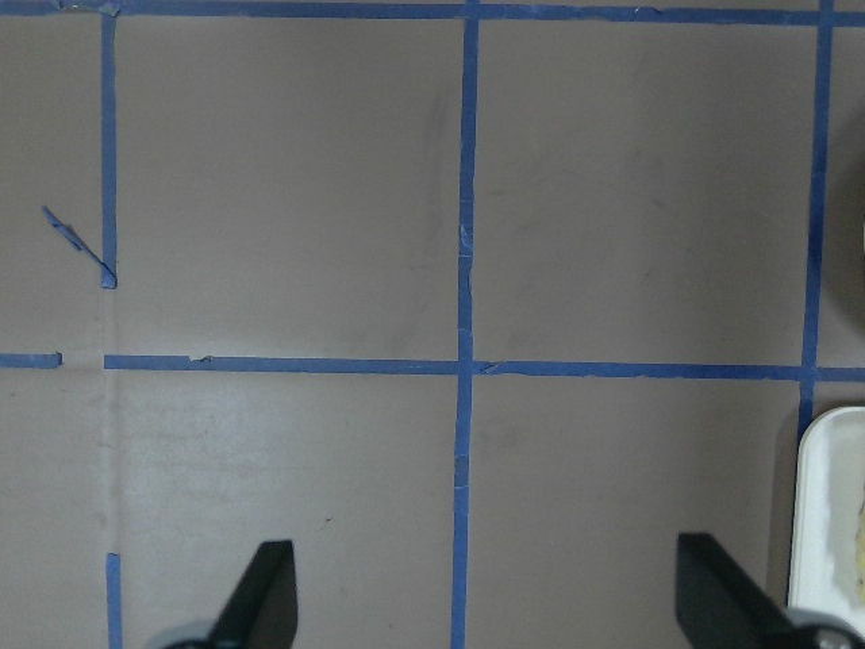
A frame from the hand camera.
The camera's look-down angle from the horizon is 86 degrees.
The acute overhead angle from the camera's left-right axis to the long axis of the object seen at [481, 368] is 1 degree.
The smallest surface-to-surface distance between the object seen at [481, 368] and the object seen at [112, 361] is 1.3 cm.
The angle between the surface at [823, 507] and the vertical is 88 degrees.
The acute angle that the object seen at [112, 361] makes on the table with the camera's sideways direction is 1 degree.
